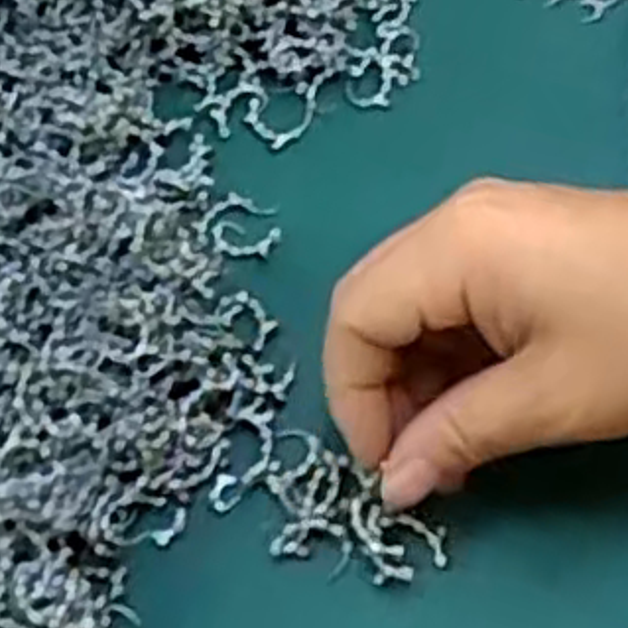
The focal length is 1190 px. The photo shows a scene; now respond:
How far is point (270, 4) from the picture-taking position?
0.406m

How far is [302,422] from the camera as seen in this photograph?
34.7cm

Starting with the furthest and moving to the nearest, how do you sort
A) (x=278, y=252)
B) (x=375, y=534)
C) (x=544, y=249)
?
1. (x=278, y=252)
2. (x=375, y=534)
3. (x=544, y=249)

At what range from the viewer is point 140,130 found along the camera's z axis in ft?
1.298

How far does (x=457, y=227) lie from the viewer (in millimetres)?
279

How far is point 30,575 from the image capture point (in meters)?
0.316

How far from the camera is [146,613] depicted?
32.5 centimetres

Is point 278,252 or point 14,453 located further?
point 278,252

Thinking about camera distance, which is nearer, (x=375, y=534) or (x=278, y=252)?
(x=375, y=534)

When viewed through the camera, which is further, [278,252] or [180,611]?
[278,252]

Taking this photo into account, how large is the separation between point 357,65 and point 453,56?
35 mm

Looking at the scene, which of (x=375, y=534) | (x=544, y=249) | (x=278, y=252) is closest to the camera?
(x=544, y=249)

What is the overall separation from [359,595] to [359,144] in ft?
0.494

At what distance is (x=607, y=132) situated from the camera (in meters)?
0.405

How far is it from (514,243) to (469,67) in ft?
0.498

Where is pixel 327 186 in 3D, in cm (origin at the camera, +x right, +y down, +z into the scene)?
(0.5, -4.2, 38.9)

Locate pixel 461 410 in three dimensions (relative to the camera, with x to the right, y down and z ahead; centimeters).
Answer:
(3.7, 2.4, 29.7)

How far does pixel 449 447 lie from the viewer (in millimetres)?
300

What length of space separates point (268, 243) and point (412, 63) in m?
0.086

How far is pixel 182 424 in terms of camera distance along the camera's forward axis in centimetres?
33.8

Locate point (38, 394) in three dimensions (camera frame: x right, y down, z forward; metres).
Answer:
(-0.077, 0.022, 0.337)

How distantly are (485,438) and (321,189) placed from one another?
4.85 inches

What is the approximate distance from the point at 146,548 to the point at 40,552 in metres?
0.029
